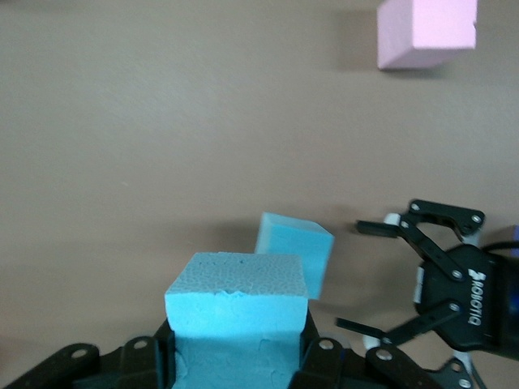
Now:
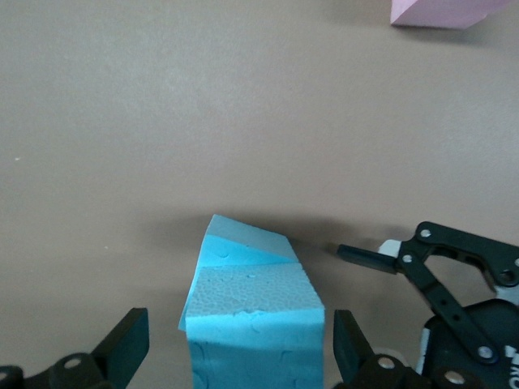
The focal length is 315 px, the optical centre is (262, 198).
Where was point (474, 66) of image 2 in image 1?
[438, 93]
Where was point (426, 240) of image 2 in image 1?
[417, 211]
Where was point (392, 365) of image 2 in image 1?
on the gripper
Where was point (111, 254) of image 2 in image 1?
[190, 245]
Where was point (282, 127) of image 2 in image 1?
[309, 145]
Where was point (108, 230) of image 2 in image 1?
[188, 228]
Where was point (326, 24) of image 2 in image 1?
[334, 71]
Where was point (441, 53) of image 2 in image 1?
[415, 86]
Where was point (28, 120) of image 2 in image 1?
[130, 152]
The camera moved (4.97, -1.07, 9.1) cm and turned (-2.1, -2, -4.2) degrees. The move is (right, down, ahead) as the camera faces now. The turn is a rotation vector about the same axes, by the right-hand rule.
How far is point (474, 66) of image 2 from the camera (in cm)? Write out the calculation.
Same point in image 1: (438, 93)
Lens distortion: small
With the camera's turn undone = (438, 93) rotated by (2.1, 2, 4.2) degrees = (463, 92)
Shift in y = 92 - 66 = 26 px
Pixels from centre = 92 - 198 = -106 px
Depth = (focal length * move down - pixels from centre * move ahead) / shift = (315 * (-1.07) - (-106) * 9.1) / 26 = (-337.05 - (-964.6)) / 26 = 627.55 / 26 = 24.1 cm
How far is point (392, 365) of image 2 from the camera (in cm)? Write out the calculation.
Same point in image 1: it moves with the camera, so can't triangulate
Depth ~ 10.2 cm
